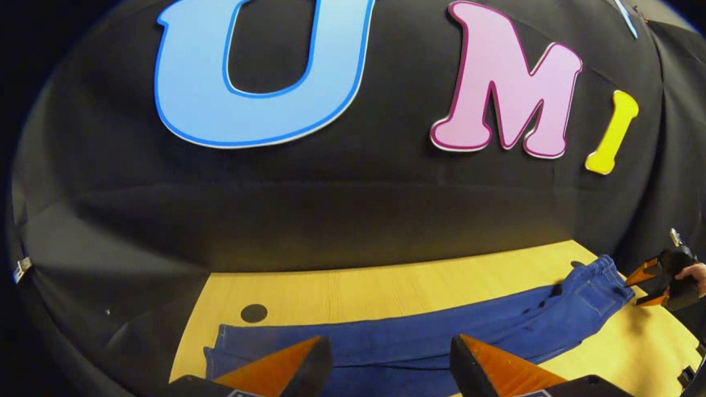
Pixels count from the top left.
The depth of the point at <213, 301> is 45.8 cm.
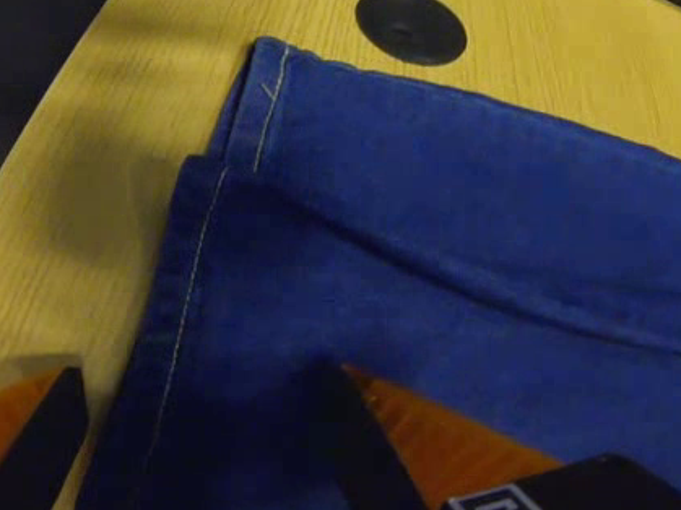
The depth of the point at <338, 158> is 18.3 cm.
